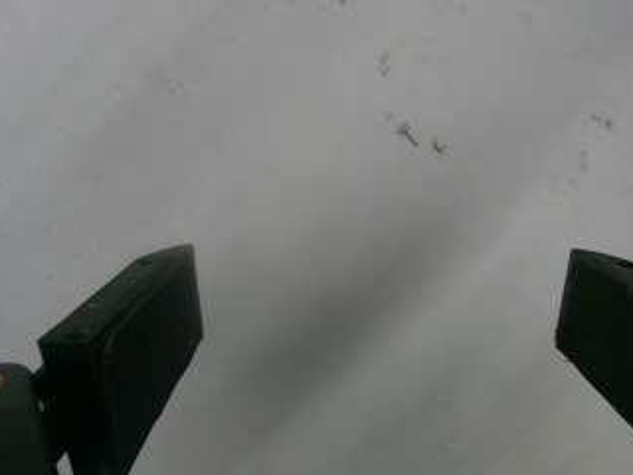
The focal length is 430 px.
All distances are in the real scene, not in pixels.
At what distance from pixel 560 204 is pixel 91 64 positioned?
0.17m

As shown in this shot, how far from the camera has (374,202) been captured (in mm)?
152

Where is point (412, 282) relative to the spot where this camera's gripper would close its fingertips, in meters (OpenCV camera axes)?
(0.021, 0.009, 0.046)

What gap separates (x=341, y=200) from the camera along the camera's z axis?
15.0 cm

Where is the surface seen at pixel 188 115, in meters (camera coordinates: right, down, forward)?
(-0.041, -0.039, 0.140)

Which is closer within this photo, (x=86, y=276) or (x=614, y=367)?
(x=614, y=367)

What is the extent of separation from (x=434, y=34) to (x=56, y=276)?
15.0 centimetres

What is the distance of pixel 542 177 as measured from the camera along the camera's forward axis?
0.16 m

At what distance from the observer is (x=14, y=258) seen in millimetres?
143

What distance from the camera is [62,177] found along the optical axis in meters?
0.14

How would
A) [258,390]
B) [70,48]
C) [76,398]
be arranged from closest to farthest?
[76,398], [70,48], [258,390]

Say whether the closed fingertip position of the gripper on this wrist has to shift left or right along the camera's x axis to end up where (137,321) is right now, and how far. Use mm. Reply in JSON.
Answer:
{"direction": "left", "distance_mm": 44}

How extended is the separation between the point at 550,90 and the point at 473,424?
0.13 m

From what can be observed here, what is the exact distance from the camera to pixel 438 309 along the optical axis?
0.16 metres

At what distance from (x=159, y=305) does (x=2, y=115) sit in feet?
0.33

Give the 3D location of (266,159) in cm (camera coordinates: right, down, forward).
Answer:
(-1.7, -2.6, 14.5)

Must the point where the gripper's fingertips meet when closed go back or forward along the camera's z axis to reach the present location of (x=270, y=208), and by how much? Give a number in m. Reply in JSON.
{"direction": "forward", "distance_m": 0.036}

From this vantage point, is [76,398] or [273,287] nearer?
[76,398]

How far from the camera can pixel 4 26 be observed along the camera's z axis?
0.13m

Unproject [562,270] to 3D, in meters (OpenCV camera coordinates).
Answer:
(0.097, 0.013, 0.164)

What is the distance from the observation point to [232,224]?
14.8 cm

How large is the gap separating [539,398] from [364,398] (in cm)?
7.4

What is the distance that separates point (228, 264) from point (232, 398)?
0.171ft

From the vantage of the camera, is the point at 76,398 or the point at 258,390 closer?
the point at 76,398

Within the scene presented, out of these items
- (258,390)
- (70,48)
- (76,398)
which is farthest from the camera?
(258,390)

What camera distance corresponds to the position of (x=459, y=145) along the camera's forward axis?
0.494ft

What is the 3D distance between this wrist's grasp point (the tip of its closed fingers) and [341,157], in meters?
0.05
